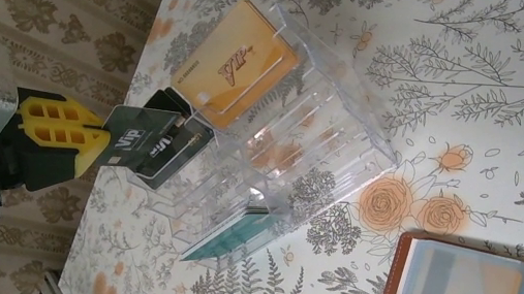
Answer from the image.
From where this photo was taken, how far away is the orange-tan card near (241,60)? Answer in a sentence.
From where the picture was taken, the orange-tan card near (241,60) is about 29.3cm away.
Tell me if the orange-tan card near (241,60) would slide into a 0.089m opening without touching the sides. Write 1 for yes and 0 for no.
1
